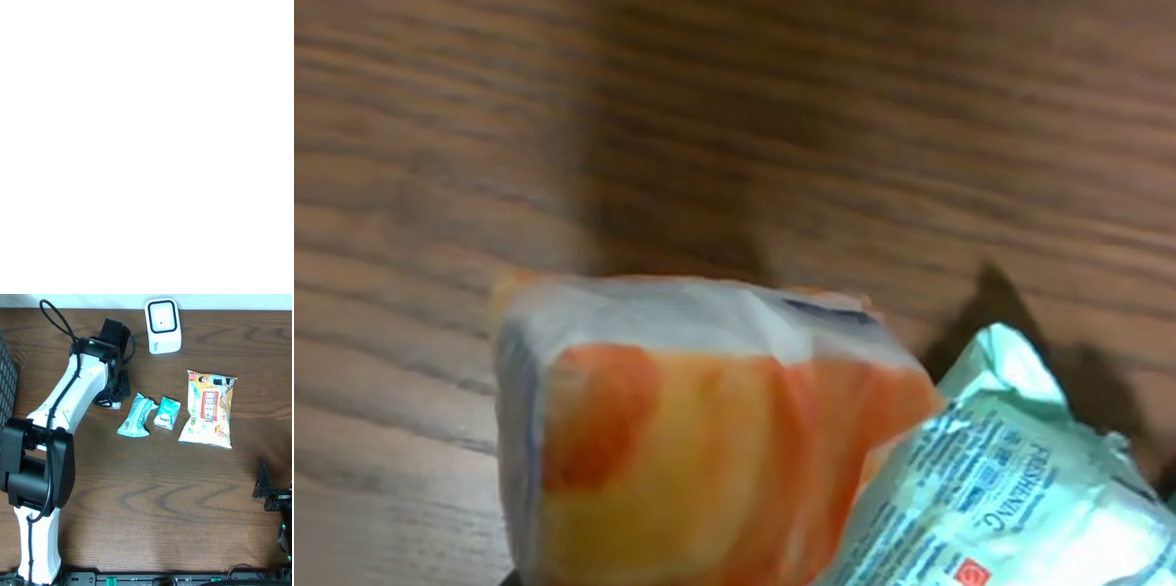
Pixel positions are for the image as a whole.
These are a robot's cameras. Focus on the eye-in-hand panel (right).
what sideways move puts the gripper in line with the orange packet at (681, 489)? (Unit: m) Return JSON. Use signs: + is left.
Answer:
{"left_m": -0.005}
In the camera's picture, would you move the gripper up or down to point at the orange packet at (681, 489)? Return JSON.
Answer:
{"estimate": "up"}
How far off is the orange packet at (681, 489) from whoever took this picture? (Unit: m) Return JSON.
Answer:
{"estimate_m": 0.064}
